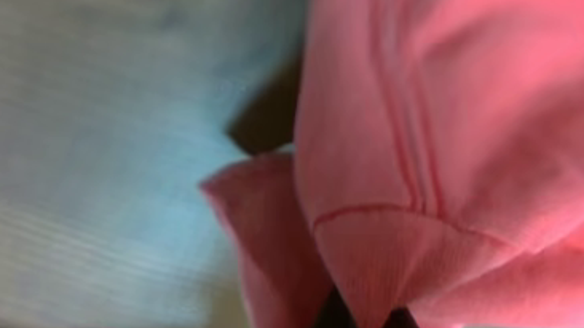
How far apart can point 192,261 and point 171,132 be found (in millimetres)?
70

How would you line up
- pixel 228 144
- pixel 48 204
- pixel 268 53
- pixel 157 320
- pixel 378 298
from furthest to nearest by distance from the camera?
pixel 157 320 > pixel 48 204 > pixel 228 144 > pixel 268 53 > pixel 378 298

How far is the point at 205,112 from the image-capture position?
0.231 metres

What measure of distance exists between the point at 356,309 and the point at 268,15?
15.2cm

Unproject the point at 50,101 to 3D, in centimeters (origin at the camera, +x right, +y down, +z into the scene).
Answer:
(-10.1, -2.7, 23.5)

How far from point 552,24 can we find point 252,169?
0.141 meters

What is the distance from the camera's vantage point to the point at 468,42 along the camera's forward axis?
0.194 metres

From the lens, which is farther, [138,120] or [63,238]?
[63,238]

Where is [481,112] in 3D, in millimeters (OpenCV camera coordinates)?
(77, -21, 203)

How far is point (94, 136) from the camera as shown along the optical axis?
0.241 meters

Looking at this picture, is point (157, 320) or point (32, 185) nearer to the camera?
point (32, 185)

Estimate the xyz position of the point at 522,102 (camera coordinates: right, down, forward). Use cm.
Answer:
(9.5, -2.5, 20.2)

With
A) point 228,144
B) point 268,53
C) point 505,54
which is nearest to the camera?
point 505,54

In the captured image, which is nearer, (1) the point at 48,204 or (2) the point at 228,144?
(2) the point at 228,144

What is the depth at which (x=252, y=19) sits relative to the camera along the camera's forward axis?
0.689ft

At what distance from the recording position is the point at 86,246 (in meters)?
0.270

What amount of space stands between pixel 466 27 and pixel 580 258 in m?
0.122

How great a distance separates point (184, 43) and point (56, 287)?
148mm

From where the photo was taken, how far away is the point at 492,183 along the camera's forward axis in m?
0.208

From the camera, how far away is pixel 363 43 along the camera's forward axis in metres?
0.194

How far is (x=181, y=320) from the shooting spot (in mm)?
289

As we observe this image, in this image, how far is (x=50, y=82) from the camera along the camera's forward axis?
0.757 ft
